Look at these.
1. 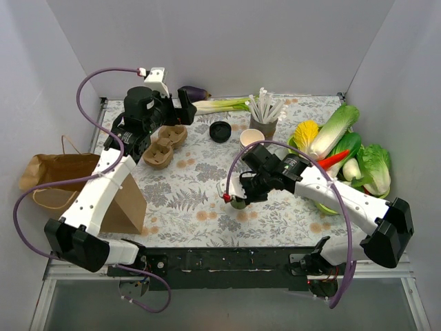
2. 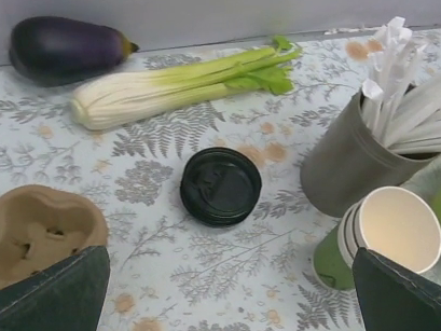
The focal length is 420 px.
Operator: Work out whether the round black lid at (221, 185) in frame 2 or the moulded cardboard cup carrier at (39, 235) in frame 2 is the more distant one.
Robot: the round black lid
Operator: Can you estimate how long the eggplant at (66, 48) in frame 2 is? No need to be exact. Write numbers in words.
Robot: fifteen centimetres
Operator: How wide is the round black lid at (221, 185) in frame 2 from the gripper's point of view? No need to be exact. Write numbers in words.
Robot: nine centimetres
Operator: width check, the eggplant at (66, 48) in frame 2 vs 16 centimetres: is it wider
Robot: nope
